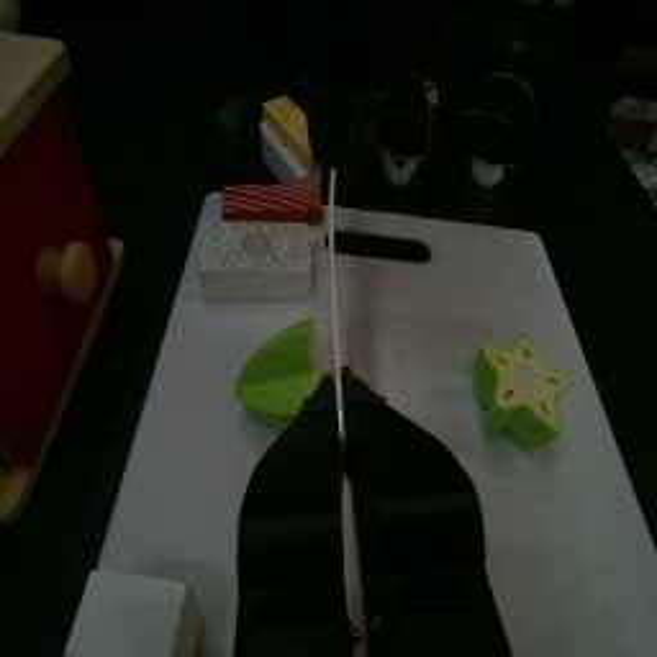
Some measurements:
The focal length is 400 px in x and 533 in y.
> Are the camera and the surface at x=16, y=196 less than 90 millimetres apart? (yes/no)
no
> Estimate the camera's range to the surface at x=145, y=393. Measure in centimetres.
about 24.8 centimetres
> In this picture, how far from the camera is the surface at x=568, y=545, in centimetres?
about 21.6 centimetres
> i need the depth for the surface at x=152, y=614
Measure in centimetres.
about 15.3 centimetres
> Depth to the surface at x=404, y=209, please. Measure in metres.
about 0.362 metres
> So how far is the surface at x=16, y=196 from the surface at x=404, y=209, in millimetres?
about 278 millimetres
